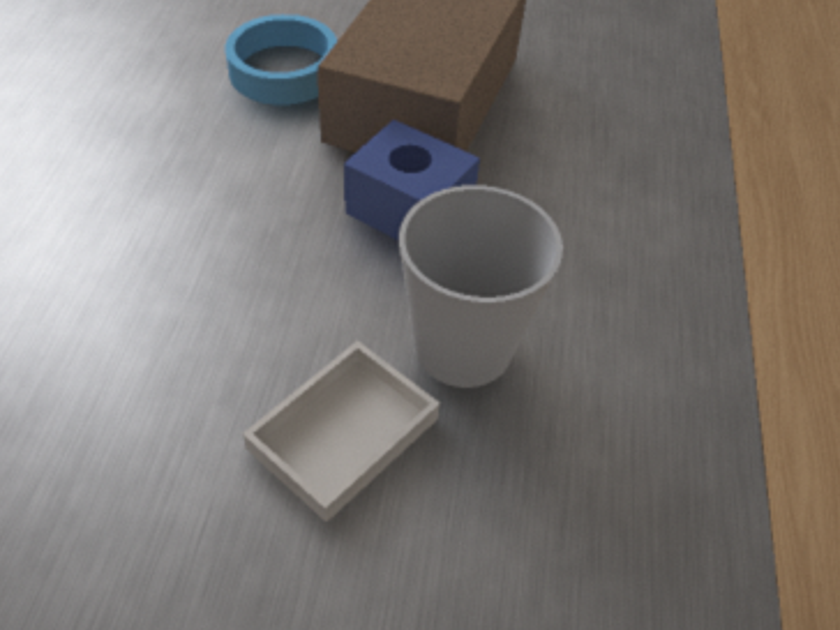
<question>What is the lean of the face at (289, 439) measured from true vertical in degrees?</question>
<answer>89</answer>
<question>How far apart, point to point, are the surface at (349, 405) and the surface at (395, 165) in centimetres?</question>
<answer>19</answer>
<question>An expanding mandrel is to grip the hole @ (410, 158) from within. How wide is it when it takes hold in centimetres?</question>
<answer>3</answer>
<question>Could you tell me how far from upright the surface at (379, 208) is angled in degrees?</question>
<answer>0</answer>
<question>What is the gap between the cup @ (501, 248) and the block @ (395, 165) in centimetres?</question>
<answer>4</answer>
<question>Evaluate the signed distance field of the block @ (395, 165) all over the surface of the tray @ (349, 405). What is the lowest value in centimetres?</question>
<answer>10</answer>
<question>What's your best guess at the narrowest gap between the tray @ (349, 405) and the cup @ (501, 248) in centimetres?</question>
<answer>2</answer>
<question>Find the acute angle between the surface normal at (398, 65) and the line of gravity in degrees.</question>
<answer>0</answer>
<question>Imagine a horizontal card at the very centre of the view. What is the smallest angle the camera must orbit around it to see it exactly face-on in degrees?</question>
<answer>40</answer>
